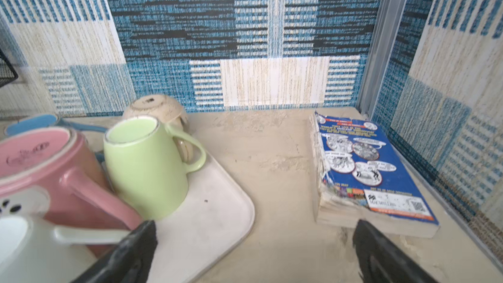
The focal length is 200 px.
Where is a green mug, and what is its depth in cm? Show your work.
Location: (145, 168)
Edges: (112, 127), (187, 194)
Span in pixels = sqrt((187 - 112)^2 + (194 - 127)^2) = 101 px
Real span ≈ 12.2 cm
Distance from the camera = focal length * real span / span in pixels = 200 * 12.2 / 101 = 24.2 cm
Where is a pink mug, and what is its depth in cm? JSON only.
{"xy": [31, 171], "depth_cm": 16.3}
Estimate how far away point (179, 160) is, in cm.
27.5
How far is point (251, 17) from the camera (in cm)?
42.9
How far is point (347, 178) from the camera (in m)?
0.264
